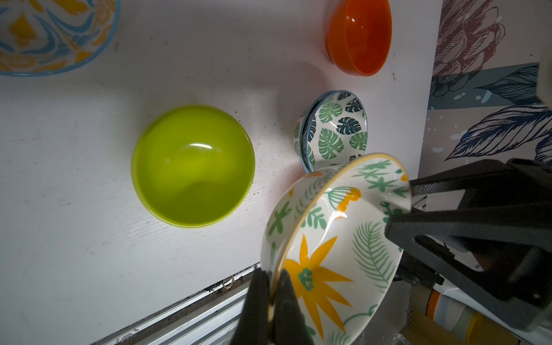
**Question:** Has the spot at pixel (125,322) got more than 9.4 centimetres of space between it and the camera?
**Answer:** yes

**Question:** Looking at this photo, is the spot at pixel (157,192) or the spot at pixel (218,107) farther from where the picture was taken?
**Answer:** spot at pixel (218,107)

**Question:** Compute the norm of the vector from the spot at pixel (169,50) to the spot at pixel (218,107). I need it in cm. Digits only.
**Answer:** 7.1

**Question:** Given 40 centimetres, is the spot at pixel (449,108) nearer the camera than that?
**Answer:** no

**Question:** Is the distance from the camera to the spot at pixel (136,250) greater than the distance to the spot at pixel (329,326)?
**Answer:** yes

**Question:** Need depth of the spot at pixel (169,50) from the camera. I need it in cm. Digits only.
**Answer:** 20.1

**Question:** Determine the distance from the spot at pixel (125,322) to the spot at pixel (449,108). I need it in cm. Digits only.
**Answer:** 81.7

